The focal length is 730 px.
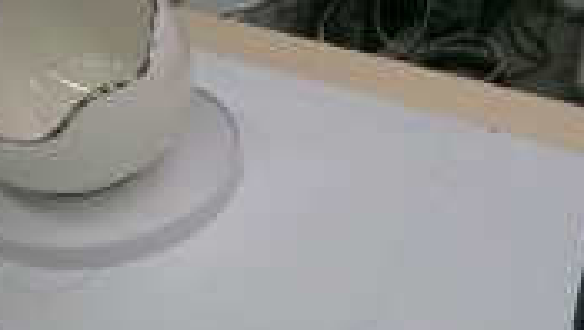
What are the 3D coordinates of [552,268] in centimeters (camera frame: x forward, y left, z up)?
(35.9, -12.1, -4.9)

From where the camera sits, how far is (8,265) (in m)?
0.36

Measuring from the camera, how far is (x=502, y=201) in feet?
1.30

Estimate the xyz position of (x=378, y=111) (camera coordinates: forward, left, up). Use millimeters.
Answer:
(467, -53, 33)

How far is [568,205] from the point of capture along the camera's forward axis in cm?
39.4

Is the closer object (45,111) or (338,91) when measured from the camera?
(45,111)

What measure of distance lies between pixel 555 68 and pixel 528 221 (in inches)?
56.82

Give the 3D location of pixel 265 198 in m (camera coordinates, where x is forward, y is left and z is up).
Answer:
(0.401, 0.016, -0.019)

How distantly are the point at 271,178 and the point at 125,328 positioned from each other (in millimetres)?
128

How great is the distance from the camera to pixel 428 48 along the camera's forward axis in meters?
1.77

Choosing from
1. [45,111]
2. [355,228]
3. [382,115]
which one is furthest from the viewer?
[382,115]

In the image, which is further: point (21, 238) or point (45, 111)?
point (45, 111)

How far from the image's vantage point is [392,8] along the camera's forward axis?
1.82m

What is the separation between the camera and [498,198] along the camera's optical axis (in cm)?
39.8

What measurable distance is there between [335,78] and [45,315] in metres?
0.27

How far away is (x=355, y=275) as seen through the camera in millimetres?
355

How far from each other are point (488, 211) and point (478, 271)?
45 millimetres

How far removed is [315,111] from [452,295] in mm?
167

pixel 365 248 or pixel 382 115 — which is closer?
pixel 365 248

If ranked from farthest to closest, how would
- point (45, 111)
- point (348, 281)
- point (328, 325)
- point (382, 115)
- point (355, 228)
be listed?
1. point (382, 115)
2. point (45, 111)
3. point (355, 228)
4. point (348, 281)
5. point (328, 325)

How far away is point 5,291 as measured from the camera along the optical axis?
1.138 ft

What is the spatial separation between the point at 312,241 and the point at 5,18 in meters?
0.21

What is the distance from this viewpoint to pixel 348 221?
38.5 centimetres
